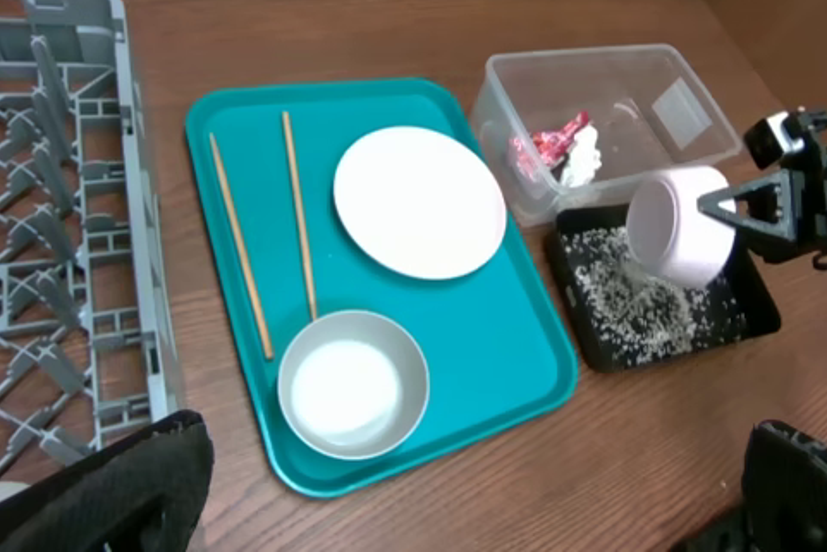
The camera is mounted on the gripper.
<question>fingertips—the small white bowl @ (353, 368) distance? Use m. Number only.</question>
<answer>0.415</answer>
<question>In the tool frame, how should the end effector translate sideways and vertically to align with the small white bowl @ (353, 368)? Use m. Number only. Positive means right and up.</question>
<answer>(-0.110, -0.241)</answer>
